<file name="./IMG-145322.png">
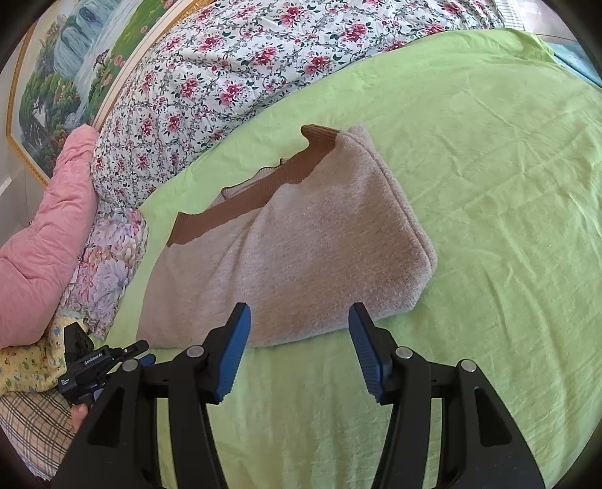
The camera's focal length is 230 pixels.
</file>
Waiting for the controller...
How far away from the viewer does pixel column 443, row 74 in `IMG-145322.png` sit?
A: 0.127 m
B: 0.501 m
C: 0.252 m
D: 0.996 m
C: 0.252 m
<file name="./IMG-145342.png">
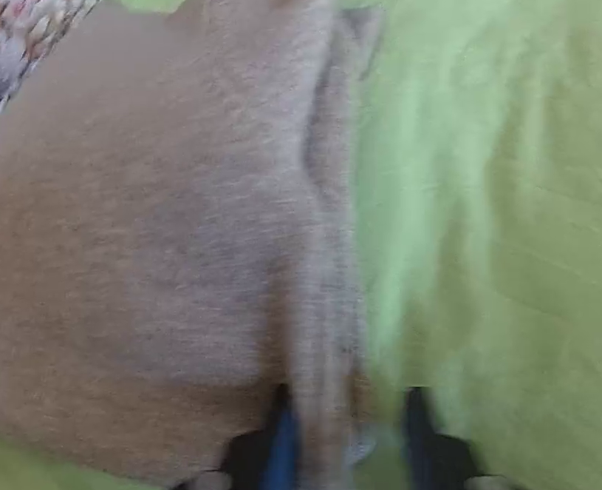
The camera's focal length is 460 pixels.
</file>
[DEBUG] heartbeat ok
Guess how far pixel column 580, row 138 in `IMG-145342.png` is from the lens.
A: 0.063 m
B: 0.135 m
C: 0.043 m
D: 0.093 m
B: 0.135 m
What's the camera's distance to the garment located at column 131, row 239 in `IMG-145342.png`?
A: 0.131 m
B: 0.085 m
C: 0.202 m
A: 0.131 m
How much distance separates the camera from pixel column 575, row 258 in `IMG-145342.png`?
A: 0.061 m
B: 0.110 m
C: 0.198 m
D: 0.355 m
B: 0.110 m
